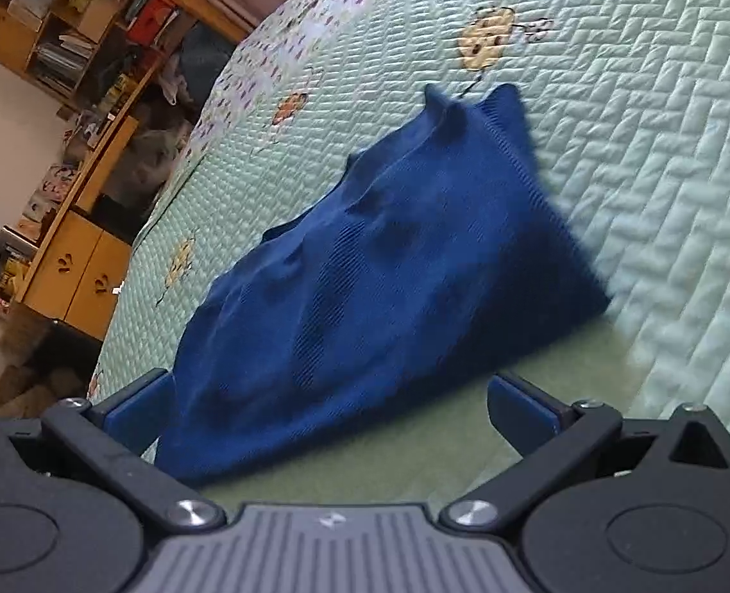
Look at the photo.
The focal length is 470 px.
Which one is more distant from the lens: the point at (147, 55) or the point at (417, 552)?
point at (147, 55)
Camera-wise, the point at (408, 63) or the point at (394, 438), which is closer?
point at (394, 438)
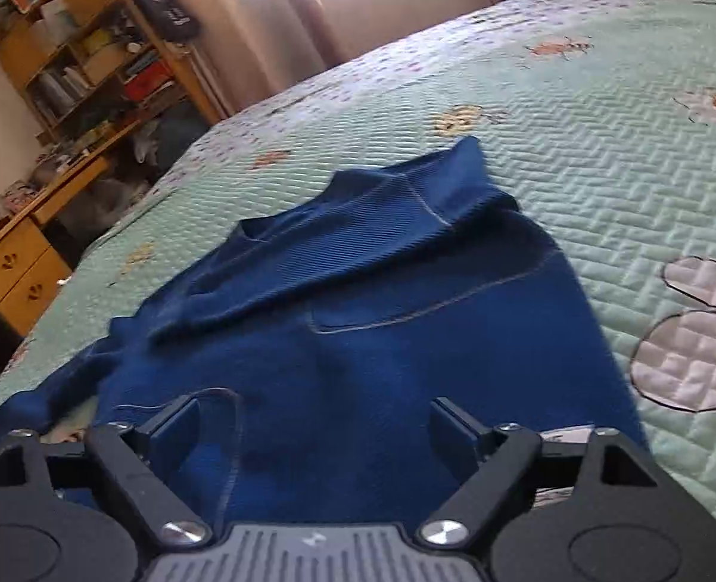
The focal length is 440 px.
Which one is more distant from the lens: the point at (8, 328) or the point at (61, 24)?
point at (61, 24)
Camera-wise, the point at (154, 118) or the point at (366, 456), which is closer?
point at (366, 456)
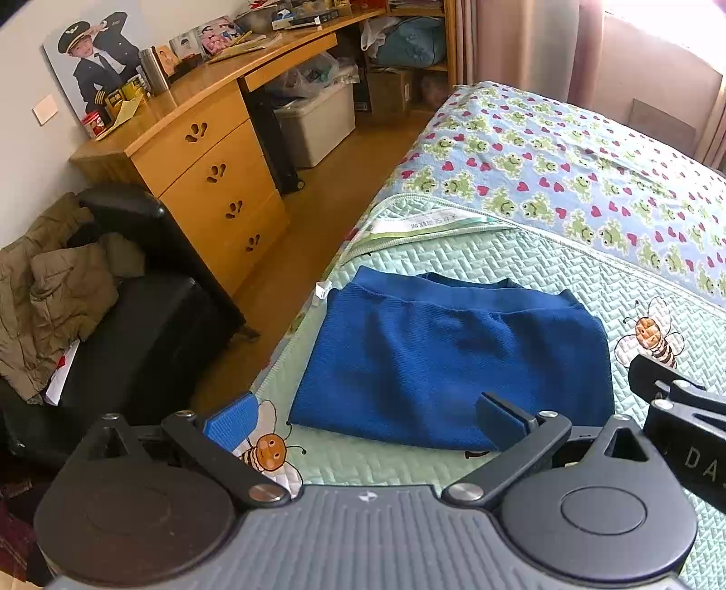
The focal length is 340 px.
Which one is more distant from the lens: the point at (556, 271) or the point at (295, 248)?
point at (295, 248)
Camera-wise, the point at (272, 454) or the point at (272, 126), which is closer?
point at (272, 454)
